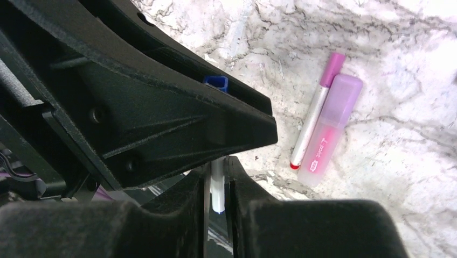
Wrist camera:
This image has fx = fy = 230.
[INFO] the stubby lilac plastic cap at <346, 85> side relative to gripper (left/right): Right
[INFO] the pink cap at <337, 57> left/right of gripper: Right
